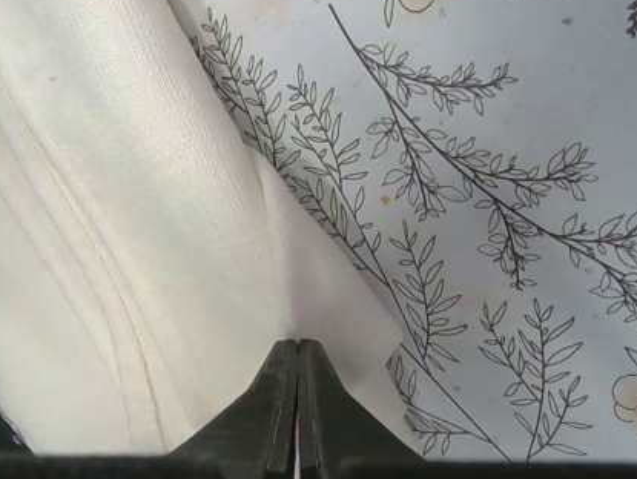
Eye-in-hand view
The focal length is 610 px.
Any idea how far the spot at pixel (200, 99) is from the spot at pixel (418, 218)? Use millimetres.
roughly 60 millimeters

distance camera the spot at pixel (416, 123)
Use millimetres.
The depth is 138 millimeters.

What's the range from the camera to the spot at pixel (200, 99)? Use millimetres.
I'd estimate 149 millimeters.

I'd like the distance from the camera to the spot at pixel (330, 381). Use millimetres.
Around 111 millimeters.

How far is the spot at pixel (502, 65) from where the picture was taken? Use millimetres.
The spot at pixel (502, 65) sits about 126 millimeters away.

Estimate, in the real 3D scene, the distance from the spot at pixel (278, 251) to the spot at pixel (384, 178). Use millimetres.
Around 31 millimeters, point to point.

what's the real distance the spot at pixel (330, 381) to the spot at pixel (416, 123)
Use millimetres.
Looks like 62 millimeters.

At what distance from the camera does the spot at pixel (418, 218) appear? Use millimetres.
Approximately 147 millimeters.

